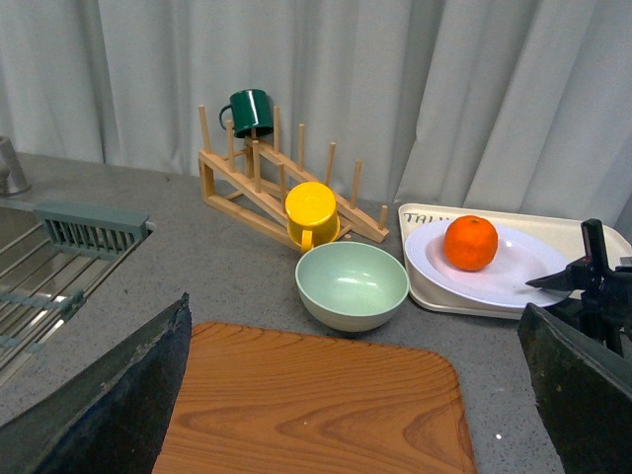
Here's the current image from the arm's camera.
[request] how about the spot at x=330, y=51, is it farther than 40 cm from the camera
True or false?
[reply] true
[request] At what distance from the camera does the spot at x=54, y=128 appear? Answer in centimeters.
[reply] 81.5 cm
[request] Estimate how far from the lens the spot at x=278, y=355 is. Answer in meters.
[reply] 0.428 m
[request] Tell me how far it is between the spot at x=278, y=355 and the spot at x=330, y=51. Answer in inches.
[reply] 19.2 in
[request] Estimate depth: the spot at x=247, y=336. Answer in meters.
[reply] 0.450 m
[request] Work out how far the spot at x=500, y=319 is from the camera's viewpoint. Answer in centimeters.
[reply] 51.5 cm
